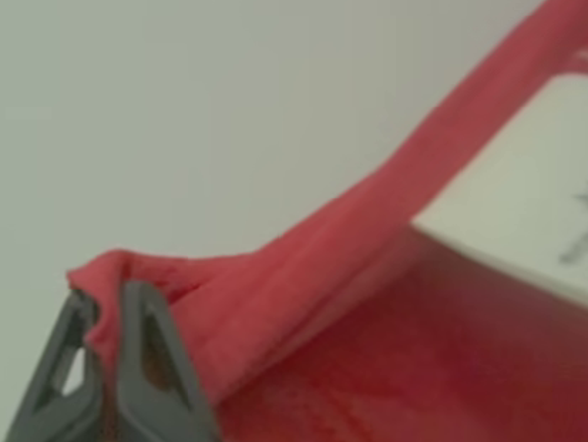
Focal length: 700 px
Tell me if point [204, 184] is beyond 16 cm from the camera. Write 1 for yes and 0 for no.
1
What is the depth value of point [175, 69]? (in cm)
about 36.6 cm
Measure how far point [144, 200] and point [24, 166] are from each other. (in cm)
about 6.6 cm
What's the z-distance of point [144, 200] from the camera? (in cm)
about 36.5 cm
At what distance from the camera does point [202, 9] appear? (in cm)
about 36.8 cm
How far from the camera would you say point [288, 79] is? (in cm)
about 38.8 cm
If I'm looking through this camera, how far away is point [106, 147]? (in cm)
about 35.6 cm
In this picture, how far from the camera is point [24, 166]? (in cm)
about 34.2 cm
